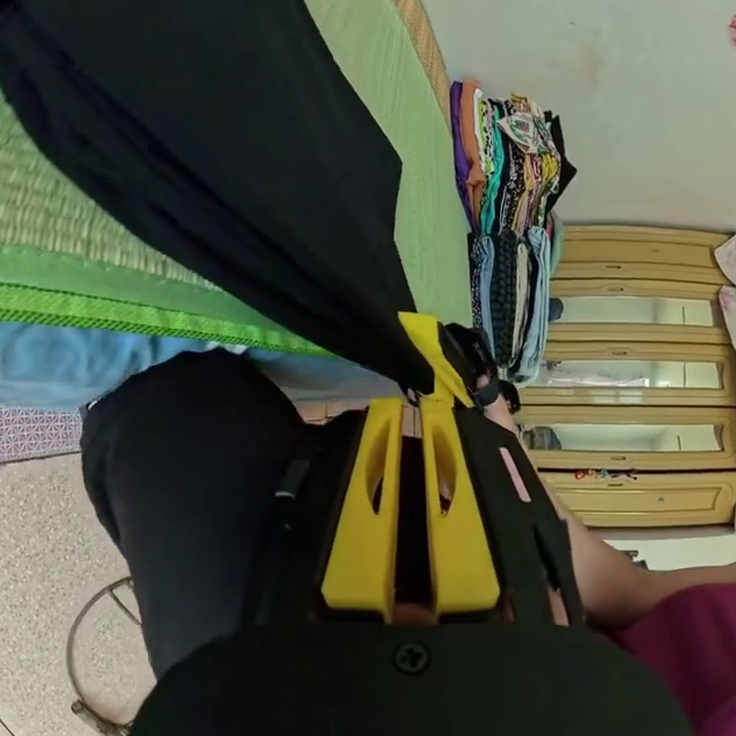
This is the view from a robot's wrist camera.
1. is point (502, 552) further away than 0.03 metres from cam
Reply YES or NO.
YES.
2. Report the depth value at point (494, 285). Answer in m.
1.048 metres.
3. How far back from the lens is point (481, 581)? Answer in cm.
5.6 centimetres.
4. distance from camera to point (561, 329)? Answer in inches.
77.0 inches.
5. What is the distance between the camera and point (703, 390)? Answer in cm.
142.0 centimetres.
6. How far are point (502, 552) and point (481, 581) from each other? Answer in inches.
0.3 inches.
